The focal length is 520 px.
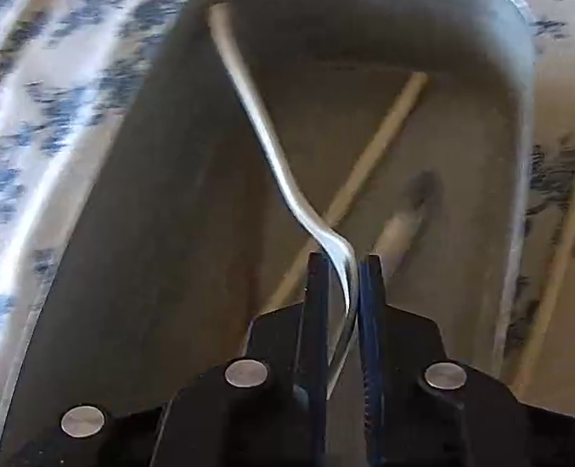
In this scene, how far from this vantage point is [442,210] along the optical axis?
0.580ft

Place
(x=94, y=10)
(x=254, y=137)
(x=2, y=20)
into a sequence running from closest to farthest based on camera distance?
(x=254, y=137)
(x=94, y=10)
(x=2, y=20)

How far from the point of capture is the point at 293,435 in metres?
0.079

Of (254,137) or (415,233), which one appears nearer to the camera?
(415,233)

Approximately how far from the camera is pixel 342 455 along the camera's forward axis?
0.157 metres

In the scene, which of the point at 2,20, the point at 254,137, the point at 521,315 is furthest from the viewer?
the point at 2,20

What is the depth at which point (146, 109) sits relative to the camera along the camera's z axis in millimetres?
168

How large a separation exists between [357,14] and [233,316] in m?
0.119

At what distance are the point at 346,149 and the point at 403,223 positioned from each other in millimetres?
38

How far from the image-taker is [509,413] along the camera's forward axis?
7.3 centimetres

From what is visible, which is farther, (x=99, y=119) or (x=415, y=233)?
(x=99, y=119)

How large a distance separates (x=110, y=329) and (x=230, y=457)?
11.0 cm

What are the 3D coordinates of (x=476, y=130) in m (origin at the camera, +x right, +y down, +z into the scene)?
(0.070, -0.037, 0.183)

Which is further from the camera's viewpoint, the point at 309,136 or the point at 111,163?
the point at 309,136

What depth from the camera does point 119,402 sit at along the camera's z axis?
0.577ft

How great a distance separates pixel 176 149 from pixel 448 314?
0.367ft

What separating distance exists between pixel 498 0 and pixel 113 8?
8.72 inches

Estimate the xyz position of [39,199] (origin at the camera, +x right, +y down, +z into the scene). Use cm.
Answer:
(-11.8, -1.2, 23.0)

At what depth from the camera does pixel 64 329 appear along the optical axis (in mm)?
149

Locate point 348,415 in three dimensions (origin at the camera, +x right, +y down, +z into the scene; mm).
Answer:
(19, 60, 163)

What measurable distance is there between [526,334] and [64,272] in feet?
0.471

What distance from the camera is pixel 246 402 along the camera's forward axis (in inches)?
3.20

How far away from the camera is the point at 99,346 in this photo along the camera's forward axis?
165 millimetres
